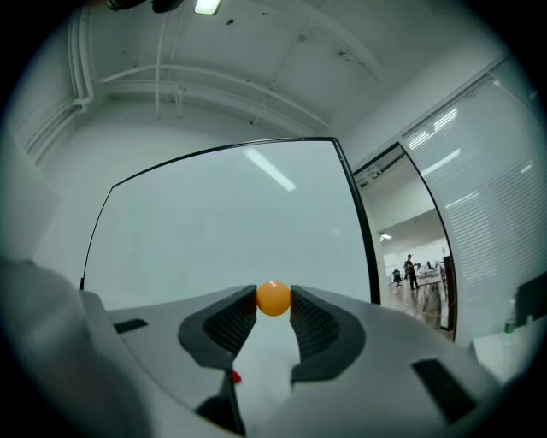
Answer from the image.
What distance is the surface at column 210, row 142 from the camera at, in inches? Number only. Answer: 51.4
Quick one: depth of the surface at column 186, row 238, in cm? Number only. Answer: 25.2
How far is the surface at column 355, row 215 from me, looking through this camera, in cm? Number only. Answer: 23.7
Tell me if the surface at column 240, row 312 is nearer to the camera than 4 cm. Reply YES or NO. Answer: NO.
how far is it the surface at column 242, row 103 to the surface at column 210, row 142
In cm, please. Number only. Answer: 69.5
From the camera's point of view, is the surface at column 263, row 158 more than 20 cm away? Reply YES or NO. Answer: YES.
